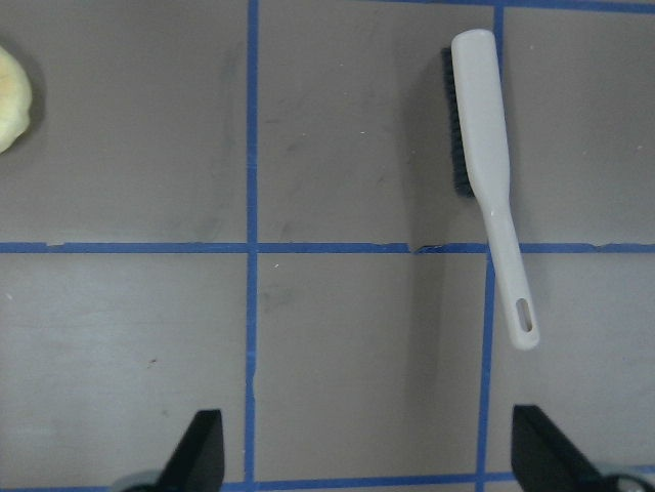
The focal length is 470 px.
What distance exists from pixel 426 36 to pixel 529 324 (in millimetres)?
282

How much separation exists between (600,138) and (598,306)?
0.171m

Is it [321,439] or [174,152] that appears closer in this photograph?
[174,152]

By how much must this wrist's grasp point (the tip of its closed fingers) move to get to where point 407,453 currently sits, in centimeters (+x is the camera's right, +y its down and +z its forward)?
(6.5, 15.5, 32.4)

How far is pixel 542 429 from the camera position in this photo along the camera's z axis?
0.420 feet

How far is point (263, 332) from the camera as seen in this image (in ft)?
1.512

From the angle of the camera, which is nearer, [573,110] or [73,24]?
[73,24]

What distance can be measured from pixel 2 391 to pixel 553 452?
501mm

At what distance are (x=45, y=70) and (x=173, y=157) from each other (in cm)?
13.6

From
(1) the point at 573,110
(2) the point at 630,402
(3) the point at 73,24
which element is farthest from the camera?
(2) the point at 630,402

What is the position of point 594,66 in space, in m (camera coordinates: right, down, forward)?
(0.257, -0.174, 0.466)

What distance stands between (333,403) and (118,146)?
0.321 meters

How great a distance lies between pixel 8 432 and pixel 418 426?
0.398 metres

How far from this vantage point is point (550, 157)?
469 mm

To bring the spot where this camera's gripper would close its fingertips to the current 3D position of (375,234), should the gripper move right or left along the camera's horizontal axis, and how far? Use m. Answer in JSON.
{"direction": "right", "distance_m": 0.030}

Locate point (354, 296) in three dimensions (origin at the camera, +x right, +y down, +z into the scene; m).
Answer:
(0.021, 0.053, 0.465)

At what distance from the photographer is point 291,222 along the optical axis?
45.5 cm

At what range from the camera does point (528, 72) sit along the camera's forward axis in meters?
0.461

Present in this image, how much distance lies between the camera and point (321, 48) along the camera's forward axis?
444 millimetres

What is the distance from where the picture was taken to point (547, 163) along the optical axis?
47.0 centimetres

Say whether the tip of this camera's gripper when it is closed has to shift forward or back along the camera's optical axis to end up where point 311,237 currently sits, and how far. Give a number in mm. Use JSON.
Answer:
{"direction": "forward", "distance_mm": 297}

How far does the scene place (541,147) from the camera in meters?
0.468

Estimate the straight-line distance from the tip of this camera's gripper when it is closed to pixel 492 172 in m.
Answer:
0.307

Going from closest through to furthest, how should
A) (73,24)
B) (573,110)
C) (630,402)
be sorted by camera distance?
(73,24)
(573,110)
(630,402)

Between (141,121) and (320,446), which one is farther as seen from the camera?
(320,446)

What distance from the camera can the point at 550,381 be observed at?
489mm

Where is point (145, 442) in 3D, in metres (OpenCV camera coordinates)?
(-0.183, 0.194, 0.460)
